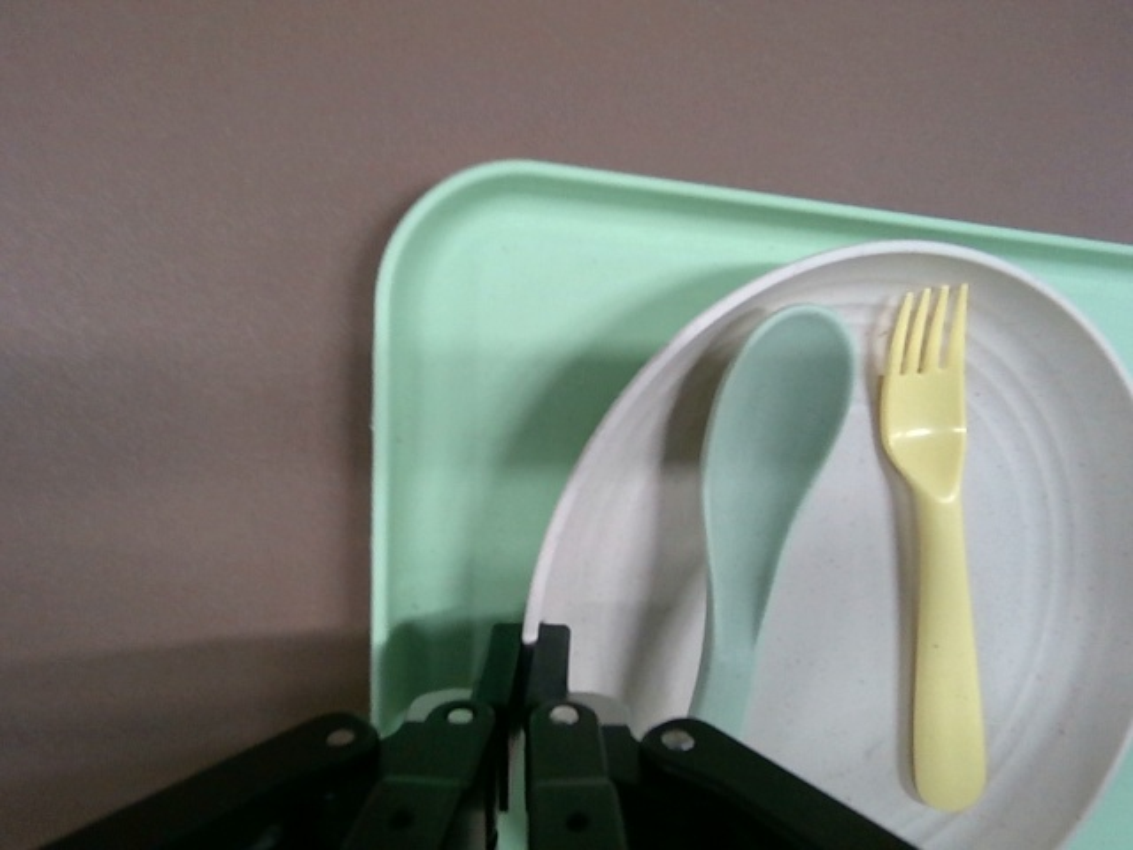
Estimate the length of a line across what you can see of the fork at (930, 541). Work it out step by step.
True span ≈ 14.3 cm
Edge pixels: (920, 293), (941, 808)
Span in the image = √((941 - 920)² + (808 - 293)²) = 515 px
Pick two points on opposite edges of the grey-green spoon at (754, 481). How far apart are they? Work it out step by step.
True span ≈ 8.6 cm
Edge pixels: (704, 636), (813, 305)
Span in the image = √((813 - 704)² + (636 - 305)²) = 348 px
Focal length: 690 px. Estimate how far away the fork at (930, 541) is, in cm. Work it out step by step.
Depth = focal length · true span / span in the image = 690 · 14.3 / 515 = 19.2 cm
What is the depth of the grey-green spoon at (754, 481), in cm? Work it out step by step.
Depth = focal length · true span / span in the image = 690 · 8.6 / 348 = 17.1 cm
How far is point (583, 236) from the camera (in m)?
0.167
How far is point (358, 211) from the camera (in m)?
0.151
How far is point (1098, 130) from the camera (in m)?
0.216
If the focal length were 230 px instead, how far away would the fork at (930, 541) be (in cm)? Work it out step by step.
Depth = focal length · true span / span in the image = 230 · 14.3 / 515 = 6.4 cm
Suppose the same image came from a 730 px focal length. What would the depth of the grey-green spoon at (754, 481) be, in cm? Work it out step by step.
Depth = focal length · true span / span in the image = 730 · 8.6 / 348 = 18.0 cm
